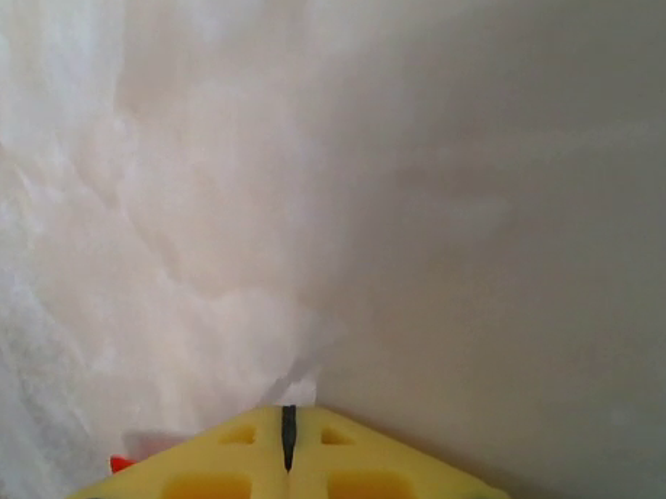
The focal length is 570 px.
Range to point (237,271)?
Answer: Its depth is about 9.7 cm.
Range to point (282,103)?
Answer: Its depth is about 7.9 cm.
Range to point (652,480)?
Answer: Its depth is about 6.2 cm.
